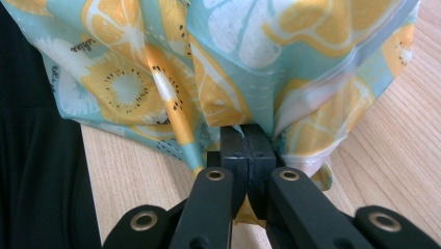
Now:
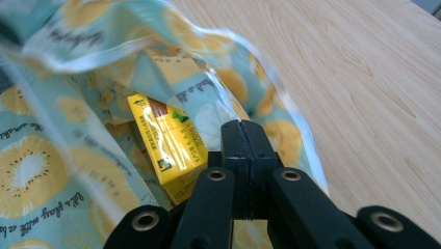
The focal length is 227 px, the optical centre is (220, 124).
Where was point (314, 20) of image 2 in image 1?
out of view
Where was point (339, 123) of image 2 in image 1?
out of view
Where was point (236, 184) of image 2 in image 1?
on the gripper
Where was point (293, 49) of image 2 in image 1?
out of view
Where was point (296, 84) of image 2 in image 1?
out of view
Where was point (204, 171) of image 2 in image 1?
on the gripper
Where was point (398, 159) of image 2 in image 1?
out of view
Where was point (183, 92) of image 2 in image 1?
out of view
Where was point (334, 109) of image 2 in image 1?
out of view
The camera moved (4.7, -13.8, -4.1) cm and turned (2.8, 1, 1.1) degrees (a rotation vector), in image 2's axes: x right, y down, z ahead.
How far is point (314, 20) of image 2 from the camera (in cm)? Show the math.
In image 1: out of view, so can't triangulate
Depth: about 35.9 cm
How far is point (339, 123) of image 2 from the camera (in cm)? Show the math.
In image 1: out of view, so can't triangulate
Depth: about 26.4 cm
